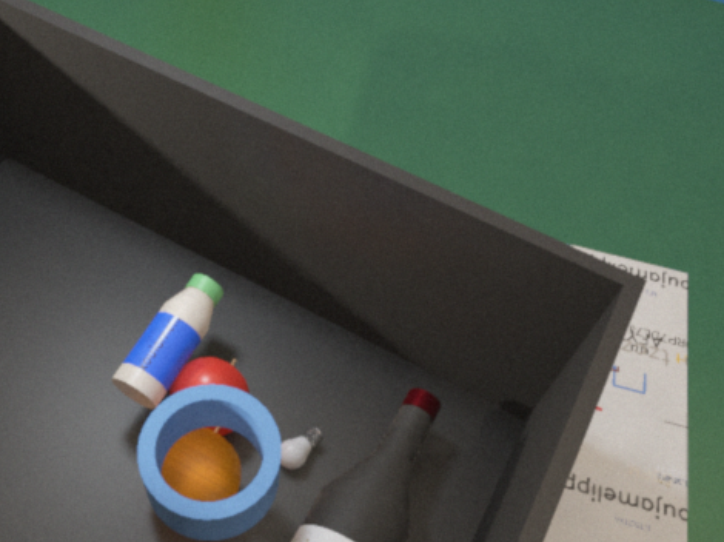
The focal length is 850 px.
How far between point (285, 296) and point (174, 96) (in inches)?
8.91

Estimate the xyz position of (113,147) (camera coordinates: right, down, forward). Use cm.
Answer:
(-22.3, -11.2, 74.9)

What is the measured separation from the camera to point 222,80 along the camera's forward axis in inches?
86.99

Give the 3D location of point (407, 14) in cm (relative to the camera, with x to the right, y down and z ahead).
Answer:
(12.4, -72.3, 245.3)

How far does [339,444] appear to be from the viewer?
2.385ft

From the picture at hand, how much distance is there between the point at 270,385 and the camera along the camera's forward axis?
0.749 metres

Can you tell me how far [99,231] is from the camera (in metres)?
0.816

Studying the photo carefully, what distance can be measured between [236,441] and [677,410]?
1.310ft

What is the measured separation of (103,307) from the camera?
2.523 ft

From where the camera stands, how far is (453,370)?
0.760 metres

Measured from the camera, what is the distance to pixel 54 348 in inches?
29.04

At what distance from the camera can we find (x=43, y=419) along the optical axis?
2.291ft
